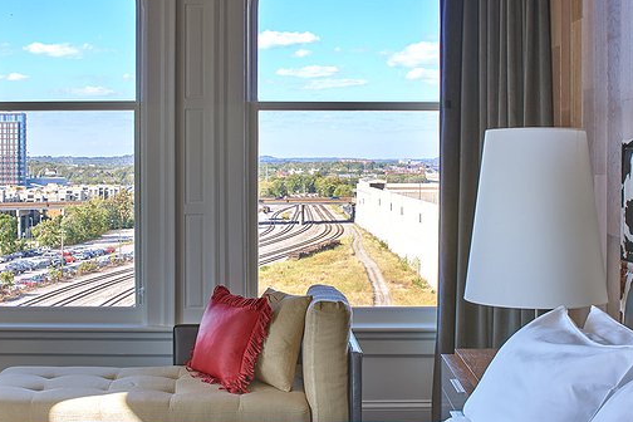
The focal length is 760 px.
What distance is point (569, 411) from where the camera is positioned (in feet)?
5.37

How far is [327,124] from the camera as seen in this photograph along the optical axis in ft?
12.9

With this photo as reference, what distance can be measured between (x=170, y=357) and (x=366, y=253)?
1.13 m

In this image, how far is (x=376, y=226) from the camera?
3980 mm

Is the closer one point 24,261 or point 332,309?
point 332,309

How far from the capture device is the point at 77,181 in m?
3.94

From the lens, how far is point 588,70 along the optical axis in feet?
9.51

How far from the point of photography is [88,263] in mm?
3945

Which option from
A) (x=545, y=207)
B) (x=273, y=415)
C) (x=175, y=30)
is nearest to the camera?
(x=545, y=207)

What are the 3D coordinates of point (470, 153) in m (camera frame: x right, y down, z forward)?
(0.73, -0.27, 3.61)

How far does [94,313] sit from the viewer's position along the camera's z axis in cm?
392

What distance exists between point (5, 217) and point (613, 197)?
2963 mm

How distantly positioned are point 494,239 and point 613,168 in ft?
1.89

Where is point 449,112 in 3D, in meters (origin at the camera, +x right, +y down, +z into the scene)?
(0.64, -0.48, 3.64)

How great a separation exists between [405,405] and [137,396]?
1.51m

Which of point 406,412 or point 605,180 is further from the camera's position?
point 406,412

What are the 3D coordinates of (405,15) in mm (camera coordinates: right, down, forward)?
(460, -1015, 3902)

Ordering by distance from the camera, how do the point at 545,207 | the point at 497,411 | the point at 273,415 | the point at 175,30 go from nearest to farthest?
the point at 497,411 < the point at 545,207 < the point at 273,415 < the point at 175,30

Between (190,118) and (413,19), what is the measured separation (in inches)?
49.8

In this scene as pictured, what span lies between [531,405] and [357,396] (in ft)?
4.11

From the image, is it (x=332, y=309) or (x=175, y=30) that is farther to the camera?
(x=175, y=30)

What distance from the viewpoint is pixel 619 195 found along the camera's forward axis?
2538mm

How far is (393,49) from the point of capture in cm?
391
